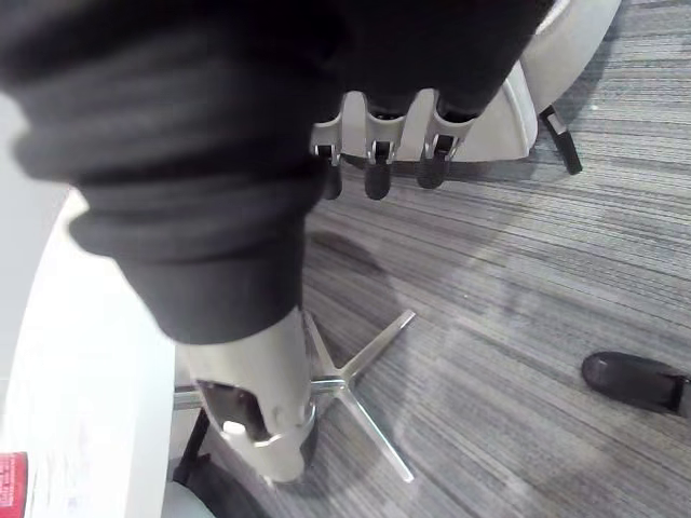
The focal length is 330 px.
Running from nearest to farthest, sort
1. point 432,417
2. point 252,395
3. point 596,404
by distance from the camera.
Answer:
point 252,395 < point 596,404 < point 432,417

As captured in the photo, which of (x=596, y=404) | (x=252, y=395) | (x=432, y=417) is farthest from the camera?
(x=432, y=417)

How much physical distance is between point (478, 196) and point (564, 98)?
0.745 ft

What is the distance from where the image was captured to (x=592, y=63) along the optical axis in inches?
23.26

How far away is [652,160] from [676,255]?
158 millimetres

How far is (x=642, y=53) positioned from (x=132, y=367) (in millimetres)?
851

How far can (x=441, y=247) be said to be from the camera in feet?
2.291

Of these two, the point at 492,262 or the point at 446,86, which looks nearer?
the point at 446,86

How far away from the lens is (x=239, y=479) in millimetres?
940

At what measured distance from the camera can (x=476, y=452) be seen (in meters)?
0.559

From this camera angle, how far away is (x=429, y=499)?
0.589 meters

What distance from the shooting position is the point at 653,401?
1.390ft

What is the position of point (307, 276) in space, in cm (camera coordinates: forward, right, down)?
(95.9, -8.3, 1.6)

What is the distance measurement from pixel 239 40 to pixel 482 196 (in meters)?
0.715

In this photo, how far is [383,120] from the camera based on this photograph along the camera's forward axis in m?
0.122

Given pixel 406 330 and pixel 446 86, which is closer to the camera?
pixel 446 86

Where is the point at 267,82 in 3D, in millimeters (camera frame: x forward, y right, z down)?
(40, -8, -23)

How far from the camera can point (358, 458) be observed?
69.8 centimetres

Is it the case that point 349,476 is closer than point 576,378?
No

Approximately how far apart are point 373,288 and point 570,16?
1.870ft

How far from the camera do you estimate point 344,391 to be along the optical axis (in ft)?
2.291

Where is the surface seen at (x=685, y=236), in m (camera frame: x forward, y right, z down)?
(0.456, 0.502, -0.049)

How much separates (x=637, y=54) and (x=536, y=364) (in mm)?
560
